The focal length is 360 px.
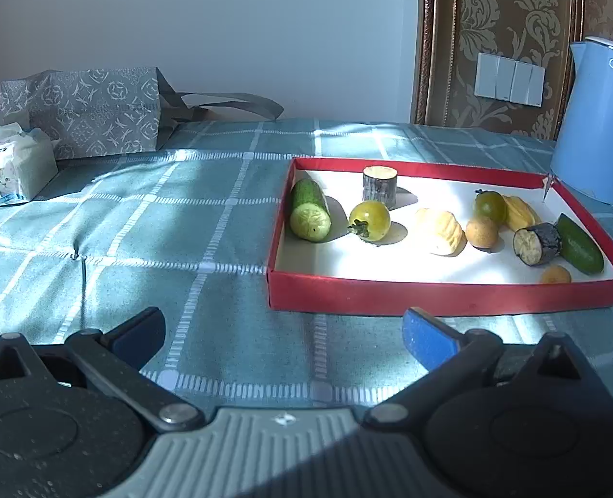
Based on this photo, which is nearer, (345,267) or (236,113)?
(345,267)

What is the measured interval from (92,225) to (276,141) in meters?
0.284

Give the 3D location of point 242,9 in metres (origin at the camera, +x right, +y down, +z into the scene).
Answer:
(-0.119, -0.464, 0.580)

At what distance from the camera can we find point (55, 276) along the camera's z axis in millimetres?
250

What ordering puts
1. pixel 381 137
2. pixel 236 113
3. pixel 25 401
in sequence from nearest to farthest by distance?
pixel 25 401 < pixel 381 137 < pixel 236 113

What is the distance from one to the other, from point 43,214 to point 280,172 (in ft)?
0.938

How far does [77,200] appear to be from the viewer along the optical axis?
35.5 cm

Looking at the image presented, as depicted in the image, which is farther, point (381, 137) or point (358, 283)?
point (381, 137)

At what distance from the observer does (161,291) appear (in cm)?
24.9

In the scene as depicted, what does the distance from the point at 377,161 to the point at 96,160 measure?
1.251ft

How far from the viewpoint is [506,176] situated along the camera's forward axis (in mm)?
369

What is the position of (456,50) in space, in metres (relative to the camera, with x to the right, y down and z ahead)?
(0.294, -0.370, 0.566)

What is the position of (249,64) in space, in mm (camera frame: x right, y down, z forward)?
(-112, -369, 647)

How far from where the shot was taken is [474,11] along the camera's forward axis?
1.699 ft

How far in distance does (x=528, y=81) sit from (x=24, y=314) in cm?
87.7

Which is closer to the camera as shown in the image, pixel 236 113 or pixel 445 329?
pixel 445 329

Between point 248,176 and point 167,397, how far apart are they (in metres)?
0.357

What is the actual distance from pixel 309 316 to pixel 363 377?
0.058m

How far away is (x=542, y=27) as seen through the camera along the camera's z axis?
0.520 m

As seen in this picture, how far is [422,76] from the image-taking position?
58.8cm

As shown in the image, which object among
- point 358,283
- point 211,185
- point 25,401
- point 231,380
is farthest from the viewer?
point 211,185

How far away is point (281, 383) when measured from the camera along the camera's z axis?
0.641ft

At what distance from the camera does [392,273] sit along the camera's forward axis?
272 mm
